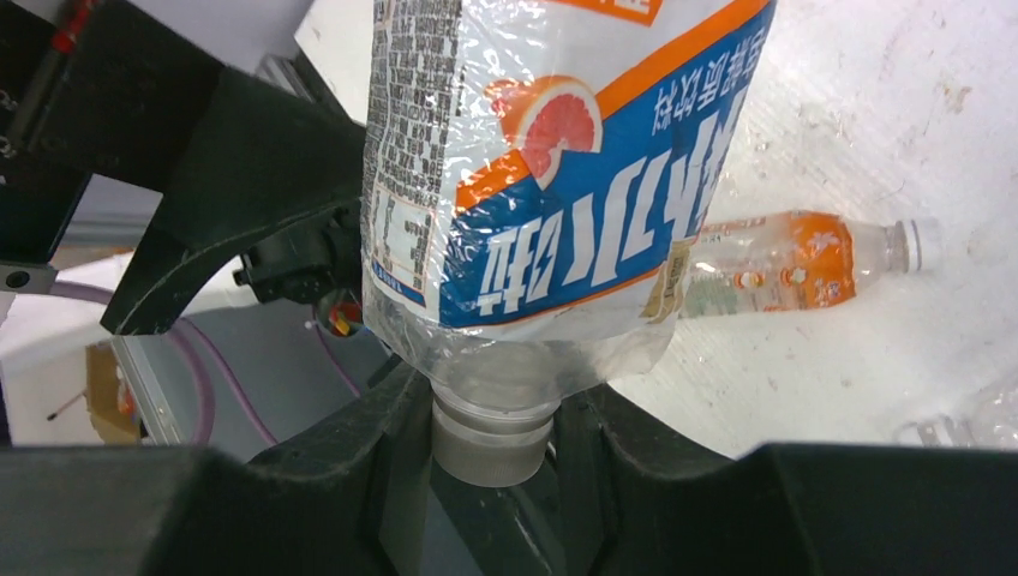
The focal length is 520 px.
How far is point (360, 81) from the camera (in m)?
0.554
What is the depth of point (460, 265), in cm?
8.2
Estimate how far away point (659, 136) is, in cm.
7.6
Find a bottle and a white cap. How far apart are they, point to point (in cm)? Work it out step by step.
Bottle: pixel (790, 261), depth ≈ 30.4 cm
White cap: pixel (923, 233), depth ≈ 28.6 cm
Offset across the image ≈ 6.7 cm
Depth offset = 30.4 − 28.6 = 1.8 cm
Total distance = √(offset across the image² + depth offset²) = √(6.7² + 1.8²) = 6.9 cm
